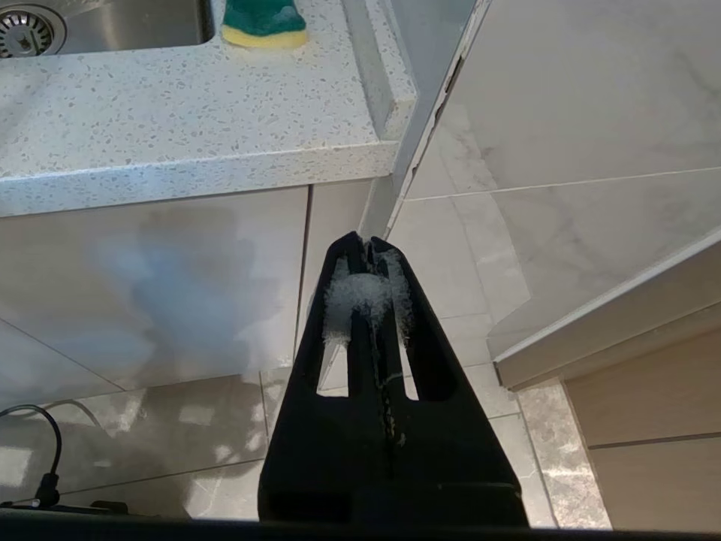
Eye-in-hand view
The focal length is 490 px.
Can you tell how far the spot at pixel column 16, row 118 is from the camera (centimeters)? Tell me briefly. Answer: 27.8 cm, roughly.
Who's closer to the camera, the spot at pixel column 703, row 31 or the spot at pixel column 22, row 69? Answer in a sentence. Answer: The spot at pixel column 703, row 31 sits closer.
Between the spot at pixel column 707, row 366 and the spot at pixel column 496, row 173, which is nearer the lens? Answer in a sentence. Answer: The spot at pixel column 496, row 173 is the nearer one.
